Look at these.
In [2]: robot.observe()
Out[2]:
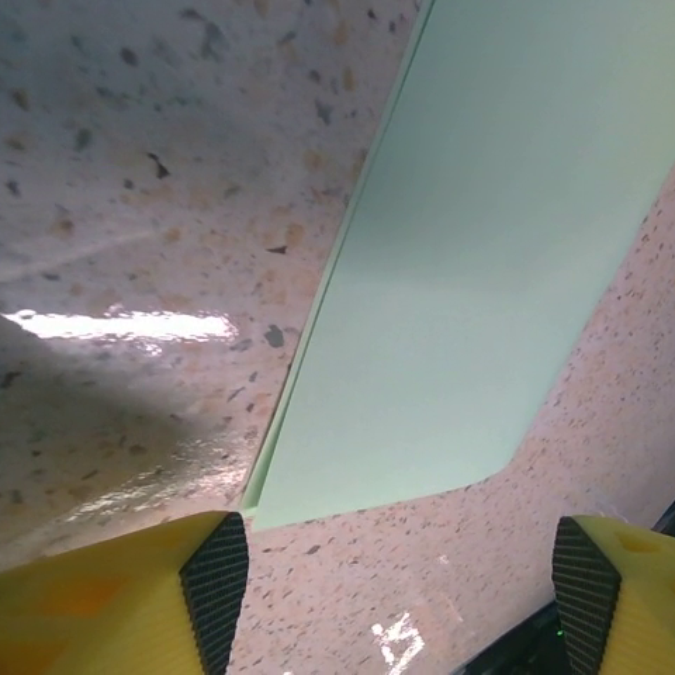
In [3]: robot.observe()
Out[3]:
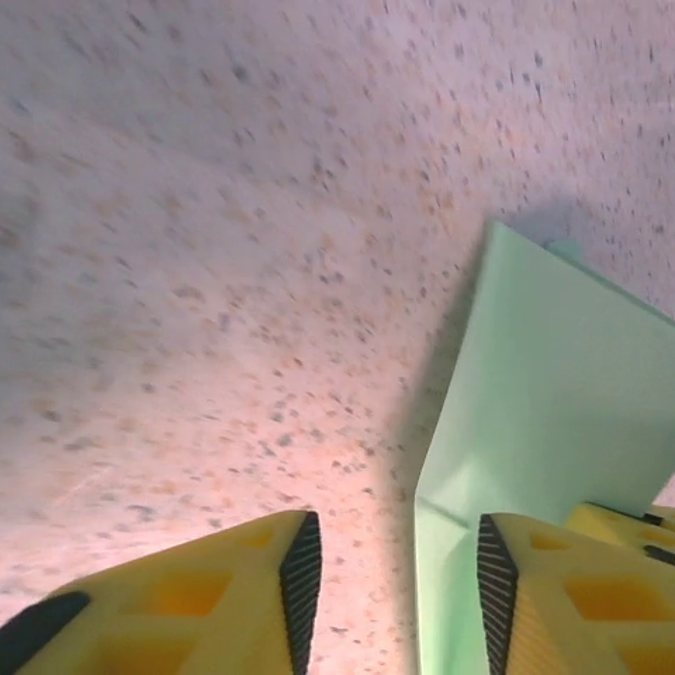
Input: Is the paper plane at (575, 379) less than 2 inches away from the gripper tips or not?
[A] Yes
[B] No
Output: [B] No
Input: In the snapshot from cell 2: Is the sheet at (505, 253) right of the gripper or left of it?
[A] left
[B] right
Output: [B] right
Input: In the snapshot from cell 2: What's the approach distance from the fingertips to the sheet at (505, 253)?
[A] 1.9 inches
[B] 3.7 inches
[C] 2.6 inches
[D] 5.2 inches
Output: [A] 1.9 inches
